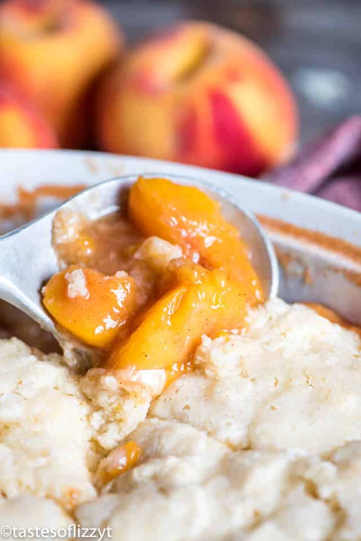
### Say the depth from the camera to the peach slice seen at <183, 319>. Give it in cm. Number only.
25.3

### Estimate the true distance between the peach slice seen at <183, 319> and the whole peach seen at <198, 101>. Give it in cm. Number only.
13.5

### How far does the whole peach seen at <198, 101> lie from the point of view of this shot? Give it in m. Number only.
0.366

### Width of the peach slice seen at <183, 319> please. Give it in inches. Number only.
0.7

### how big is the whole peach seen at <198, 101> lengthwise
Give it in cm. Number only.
7.4

